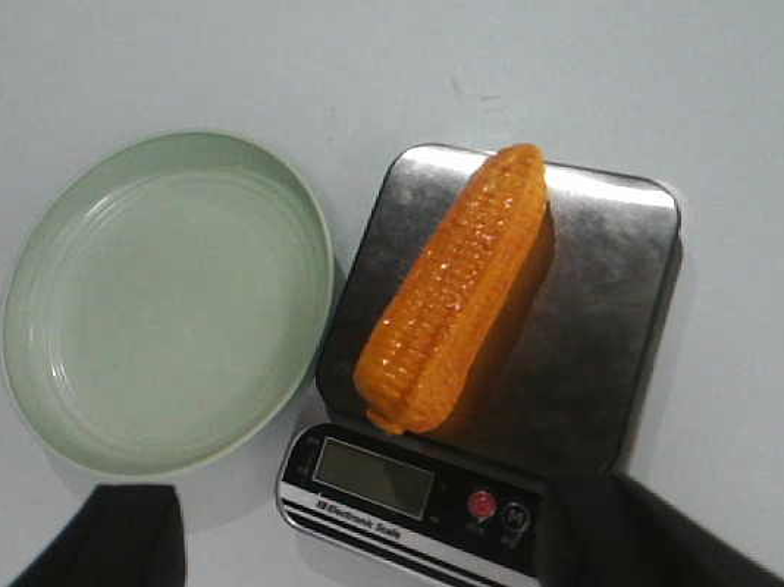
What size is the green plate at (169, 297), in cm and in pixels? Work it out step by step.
Real size ≈ 19.6 cm
Edges: (37, 435), (297, 176)
Size in the image = √((297 − 37)² + (435 − 176)²) = 367 px
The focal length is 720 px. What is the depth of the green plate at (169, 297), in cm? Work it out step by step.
Depth = focal length × real size ÷ size in the image = 720 × 19.6 ÷ 367 = 38.5 cm
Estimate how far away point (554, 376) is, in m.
0.31
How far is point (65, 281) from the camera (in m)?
0.43
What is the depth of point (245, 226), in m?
0.41
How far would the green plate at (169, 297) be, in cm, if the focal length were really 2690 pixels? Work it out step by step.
Depth = focal length × real size ÷ size in the image = 2690 × 19.6 ÷ 367 = 143.7 cm
